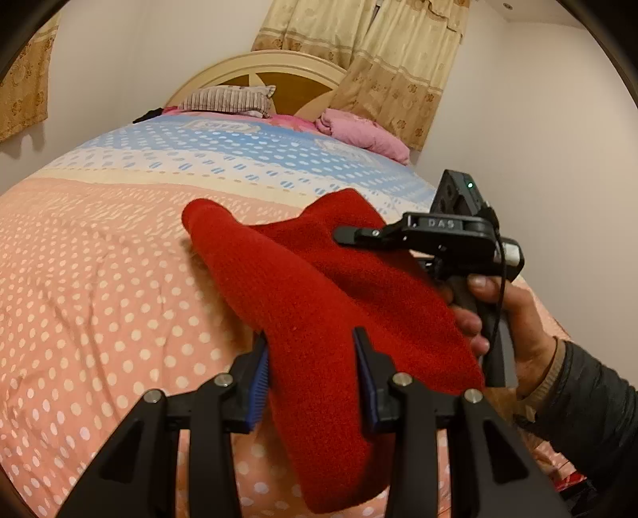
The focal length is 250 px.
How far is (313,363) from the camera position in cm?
9.5

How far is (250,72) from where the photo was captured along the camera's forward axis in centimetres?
118.2

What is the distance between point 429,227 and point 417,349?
81 mm

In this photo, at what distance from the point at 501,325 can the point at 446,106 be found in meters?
1.99

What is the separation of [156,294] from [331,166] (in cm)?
61.7

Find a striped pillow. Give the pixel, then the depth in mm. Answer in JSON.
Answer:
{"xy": [227, 98], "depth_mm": 1107}

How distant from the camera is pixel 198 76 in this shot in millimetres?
1138

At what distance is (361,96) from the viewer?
1.31m

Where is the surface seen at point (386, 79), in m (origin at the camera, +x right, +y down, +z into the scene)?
(0.500, -1.303, 1.225)

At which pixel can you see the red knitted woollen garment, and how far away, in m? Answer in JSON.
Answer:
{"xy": [319, 287], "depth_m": 0.123}

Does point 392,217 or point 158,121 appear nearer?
point 392,217

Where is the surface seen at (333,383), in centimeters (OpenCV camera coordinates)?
(0.8, 4.4, 8.9)

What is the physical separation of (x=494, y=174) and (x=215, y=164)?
1.71 m

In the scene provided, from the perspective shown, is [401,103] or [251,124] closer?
[251,124]

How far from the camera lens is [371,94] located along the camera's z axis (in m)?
1.30

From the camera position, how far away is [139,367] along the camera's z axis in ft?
0.44

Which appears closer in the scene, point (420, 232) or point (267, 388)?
point (267, 388)

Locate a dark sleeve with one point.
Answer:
(590, 399)

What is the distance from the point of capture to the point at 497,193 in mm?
1226

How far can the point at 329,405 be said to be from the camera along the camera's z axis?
8.4cm
